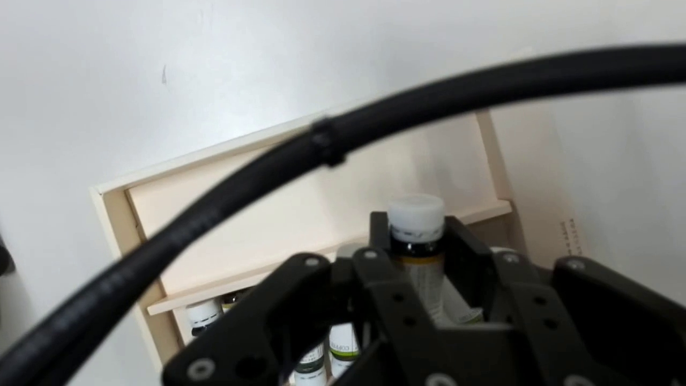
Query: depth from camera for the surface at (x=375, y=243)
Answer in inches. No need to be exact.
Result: 5 inches.
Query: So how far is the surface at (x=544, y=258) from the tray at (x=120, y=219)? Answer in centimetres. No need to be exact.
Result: 28 centimetres.
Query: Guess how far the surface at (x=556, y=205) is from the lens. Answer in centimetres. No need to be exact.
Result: 24 centimetres.
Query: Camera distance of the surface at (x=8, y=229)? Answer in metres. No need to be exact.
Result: 0.28 metres.
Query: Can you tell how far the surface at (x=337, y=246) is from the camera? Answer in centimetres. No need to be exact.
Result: 27 centimetres.
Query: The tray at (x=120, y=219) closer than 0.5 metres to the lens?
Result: Yes.
